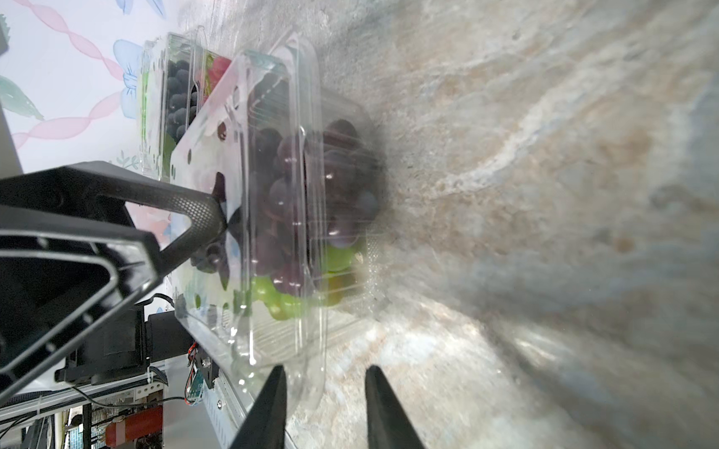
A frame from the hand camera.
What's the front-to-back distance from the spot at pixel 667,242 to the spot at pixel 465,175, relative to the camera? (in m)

0.041 meters

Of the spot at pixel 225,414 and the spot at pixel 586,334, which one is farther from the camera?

The spot at pixel 225,414

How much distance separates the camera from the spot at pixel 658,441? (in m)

0.092 meters

